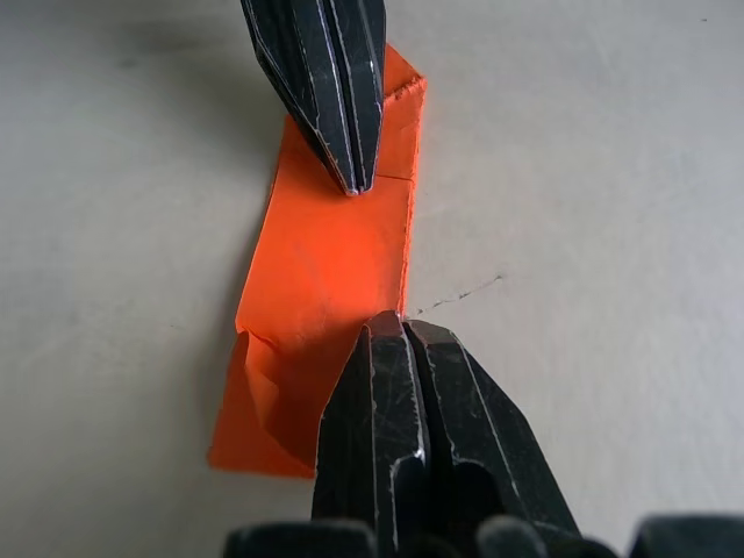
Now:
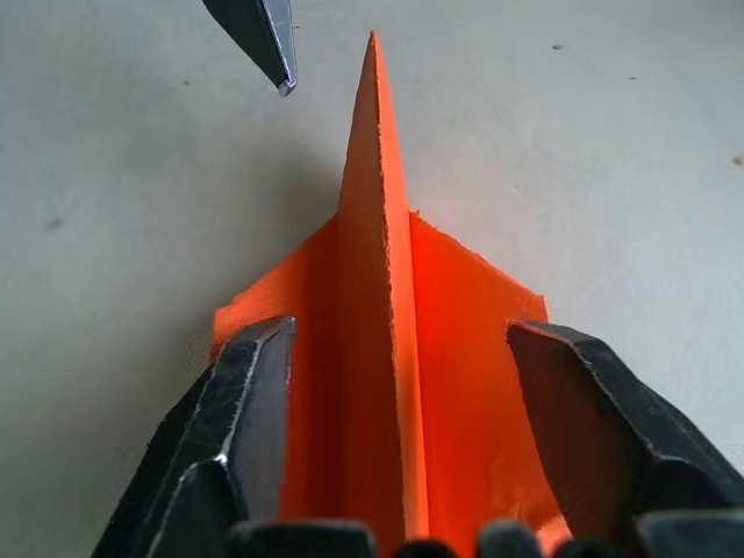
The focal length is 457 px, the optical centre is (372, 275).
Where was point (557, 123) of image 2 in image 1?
[632, 40]
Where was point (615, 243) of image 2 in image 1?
[692, 152]
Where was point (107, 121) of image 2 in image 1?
out of view
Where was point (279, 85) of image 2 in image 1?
moved
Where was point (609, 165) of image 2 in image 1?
[685, 83]
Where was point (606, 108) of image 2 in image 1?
[682, 33]
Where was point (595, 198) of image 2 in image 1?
[671, 109]
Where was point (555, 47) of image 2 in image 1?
out of view
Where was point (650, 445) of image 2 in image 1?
on the gripper
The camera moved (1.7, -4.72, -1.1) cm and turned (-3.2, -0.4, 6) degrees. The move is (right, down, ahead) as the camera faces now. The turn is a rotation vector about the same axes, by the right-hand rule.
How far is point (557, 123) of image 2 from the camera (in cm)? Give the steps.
In image 1: (632, 40)
Lens distortion: small
Without the rotation = (632, 40) rotated by (3.2, 0.4, -6) degrees = (617, -22)
Shift in y = -22 - 123 = -145 px
Pixels from centre = -22 - 275 = -297 px
Depth = (focal length · move down - pixels from centre · move ahead) / shift = (457 · (-4.72) - (-297) · (-1.1)) / (-145) = (-2157.04 - 326.7) / (-145) = -2483.74 / (-145) = 17.1 cm
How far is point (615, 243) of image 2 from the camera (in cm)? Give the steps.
In image 1: (692, 152)
Lens distortion: small
Without the rotation = (692, 152) rotated by (3.2, 0.4, -6) degrees = (687, 90)
Shift in y = 90 - 243 = -153 px
Pixels from centre = 90 - 275 = -185 px
Depth = (focal length · move down - pixels from centre · move ahead) / shift = (457 · (-4.72) - (-185) · (-1.1)) / (-153) = (-2157.04 - 203.5) / (-153) = -2360.54 / (-153) = 15.4 cm
